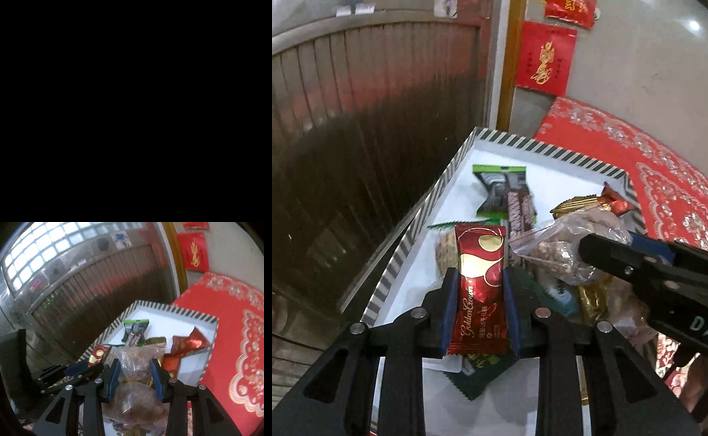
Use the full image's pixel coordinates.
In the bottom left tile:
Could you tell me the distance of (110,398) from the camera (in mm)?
66

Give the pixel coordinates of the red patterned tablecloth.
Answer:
(231, 337)

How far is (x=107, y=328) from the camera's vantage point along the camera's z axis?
0.246 m

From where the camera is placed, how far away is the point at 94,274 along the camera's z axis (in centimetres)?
30.1

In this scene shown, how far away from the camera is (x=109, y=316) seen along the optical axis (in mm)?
418

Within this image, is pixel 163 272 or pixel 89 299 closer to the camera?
pixel 89 299

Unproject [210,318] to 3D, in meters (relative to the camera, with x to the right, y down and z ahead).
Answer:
(0.153, -0.035, 0.161)

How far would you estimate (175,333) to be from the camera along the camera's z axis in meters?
0.212

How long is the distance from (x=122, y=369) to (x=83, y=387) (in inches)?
1.89

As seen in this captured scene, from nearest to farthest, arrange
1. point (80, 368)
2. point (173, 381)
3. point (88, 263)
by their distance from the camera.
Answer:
point (173, 381) < point (80, 368) < point (88, 263)

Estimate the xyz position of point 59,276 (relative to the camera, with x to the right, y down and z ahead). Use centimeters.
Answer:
(-24.3, -19.0, 22.1)

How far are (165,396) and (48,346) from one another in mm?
426

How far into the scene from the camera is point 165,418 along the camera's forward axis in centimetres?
6.9

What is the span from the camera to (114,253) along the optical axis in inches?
11.56

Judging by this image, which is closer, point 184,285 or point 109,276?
point 109,276

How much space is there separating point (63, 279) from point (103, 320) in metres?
0.238

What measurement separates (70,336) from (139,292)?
366 millimetres

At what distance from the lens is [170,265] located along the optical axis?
0.492 meters
